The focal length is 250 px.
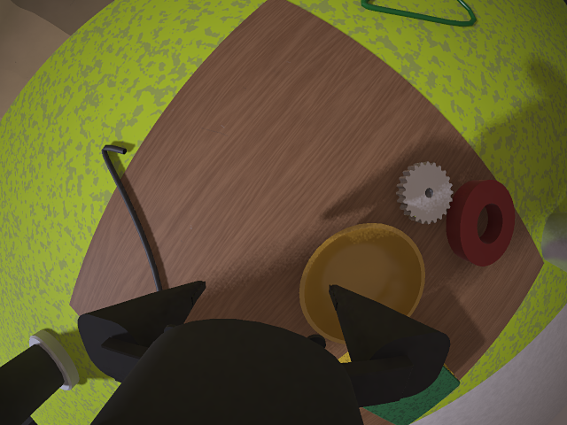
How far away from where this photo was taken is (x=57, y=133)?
0.17m

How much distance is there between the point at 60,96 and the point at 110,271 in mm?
191

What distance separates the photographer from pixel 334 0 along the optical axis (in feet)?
0.49

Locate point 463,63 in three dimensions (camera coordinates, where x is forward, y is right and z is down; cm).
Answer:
(15.2, 16.1, -13.3)

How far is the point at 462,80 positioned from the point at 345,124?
0.404 ft

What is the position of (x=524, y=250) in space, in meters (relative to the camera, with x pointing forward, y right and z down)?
(0.165, 0.244, 0.038)

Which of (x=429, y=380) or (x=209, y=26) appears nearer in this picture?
(x=429, y=380)

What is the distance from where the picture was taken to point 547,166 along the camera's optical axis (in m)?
0.16

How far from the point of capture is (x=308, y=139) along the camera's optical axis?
16.3 centimetres

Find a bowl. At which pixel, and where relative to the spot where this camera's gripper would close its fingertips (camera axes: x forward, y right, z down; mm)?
(362, 271), offset (42, 65, 3)

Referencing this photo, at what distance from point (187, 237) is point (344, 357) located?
0.15 meters

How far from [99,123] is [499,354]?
482 mm

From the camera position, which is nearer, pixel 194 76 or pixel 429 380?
pixel 429 380

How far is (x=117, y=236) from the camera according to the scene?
17.3 centimetres

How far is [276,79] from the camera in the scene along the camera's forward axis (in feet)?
0.52

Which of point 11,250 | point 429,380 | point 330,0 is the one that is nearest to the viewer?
point 429,380

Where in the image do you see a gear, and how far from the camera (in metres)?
(416, 189), 0.153 metres

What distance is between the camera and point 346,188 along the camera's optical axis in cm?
16.5

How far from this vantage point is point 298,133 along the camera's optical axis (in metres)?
0.16
